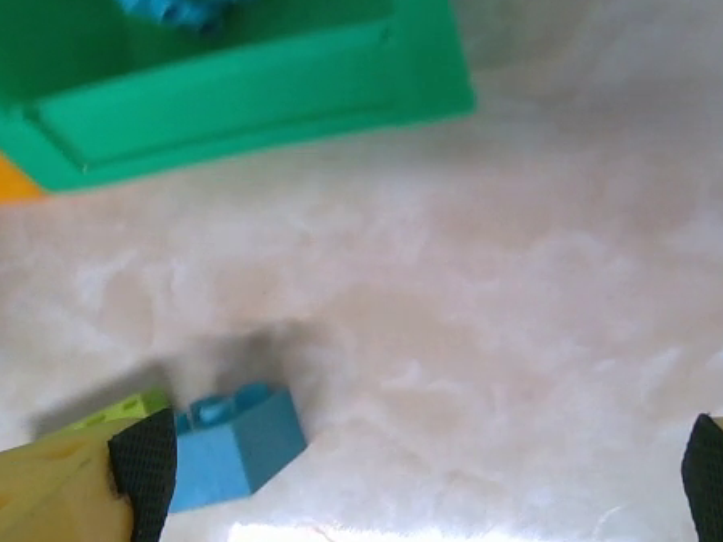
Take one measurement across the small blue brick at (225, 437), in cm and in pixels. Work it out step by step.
Physical size ≈ 2.7 cm
Edges: (214, 397), (243, 496)
Apparent size = √((243 - 214)² + (496 - 397)²) = 103 px
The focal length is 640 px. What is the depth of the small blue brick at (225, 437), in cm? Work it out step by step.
Distance = focal length · physical size / apparent size = 640 · 2.7 / 103 = 16.8 cm
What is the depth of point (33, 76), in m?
0.163
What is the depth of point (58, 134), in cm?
15.7
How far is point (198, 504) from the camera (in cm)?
16.4
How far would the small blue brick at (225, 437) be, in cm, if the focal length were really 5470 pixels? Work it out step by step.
Distance = focal length · physical size / apparent size = 5470 · 2.7 / 103 = 143.4 cm
